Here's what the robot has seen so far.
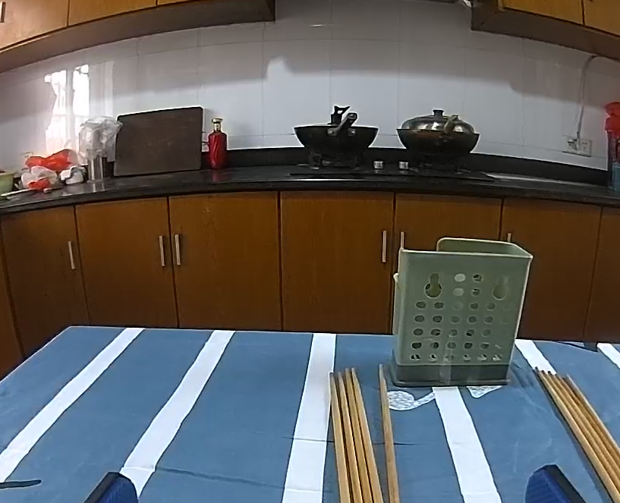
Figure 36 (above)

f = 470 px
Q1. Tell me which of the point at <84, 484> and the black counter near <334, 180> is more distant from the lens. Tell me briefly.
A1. It's the black counter near <334, 180>.

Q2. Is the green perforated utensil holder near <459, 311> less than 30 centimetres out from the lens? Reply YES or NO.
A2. NO.

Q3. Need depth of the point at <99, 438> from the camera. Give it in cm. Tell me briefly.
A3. 35.4 centimetres or so.

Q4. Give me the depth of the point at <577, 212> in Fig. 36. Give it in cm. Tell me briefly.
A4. I'd say 147.8 centimetres.

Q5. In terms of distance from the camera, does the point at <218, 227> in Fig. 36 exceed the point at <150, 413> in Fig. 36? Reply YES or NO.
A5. YES.

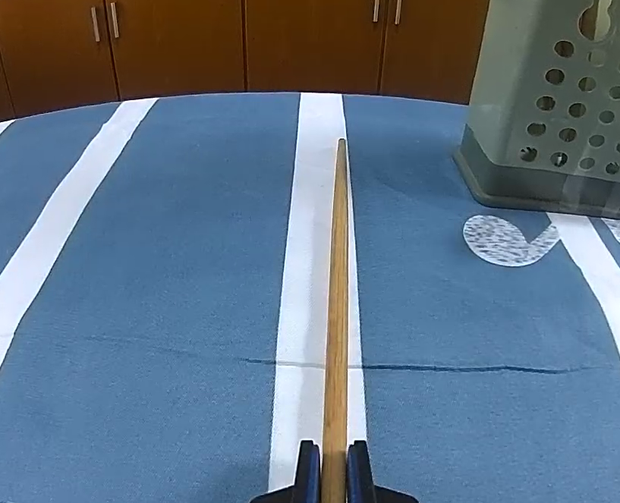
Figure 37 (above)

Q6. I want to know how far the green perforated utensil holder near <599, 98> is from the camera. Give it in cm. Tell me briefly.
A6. The camera is 17.9 centimetres from the green perforated utensil holder near <599, 98>.

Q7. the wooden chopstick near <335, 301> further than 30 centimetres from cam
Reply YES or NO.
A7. NO.

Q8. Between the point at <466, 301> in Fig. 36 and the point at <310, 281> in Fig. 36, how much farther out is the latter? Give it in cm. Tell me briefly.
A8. Around 114.5 centimetres, I think.

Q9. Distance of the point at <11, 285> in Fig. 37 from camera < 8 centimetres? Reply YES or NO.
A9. NO.

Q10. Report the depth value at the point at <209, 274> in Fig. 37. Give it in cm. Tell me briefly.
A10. That's 17.6 centimetres.

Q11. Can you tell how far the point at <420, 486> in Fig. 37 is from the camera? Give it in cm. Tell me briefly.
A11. I'd say 11.3 centimetres.

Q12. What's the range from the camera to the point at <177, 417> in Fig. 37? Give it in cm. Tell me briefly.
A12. Its depth is about 12.9 centimetres.

